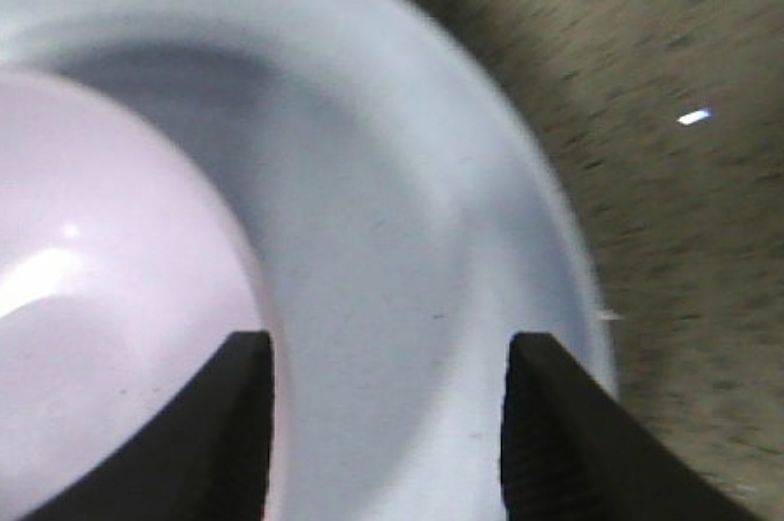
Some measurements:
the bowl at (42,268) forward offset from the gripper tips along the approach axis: 3.0 in
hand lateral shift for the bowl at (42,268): 3.1 in to the left
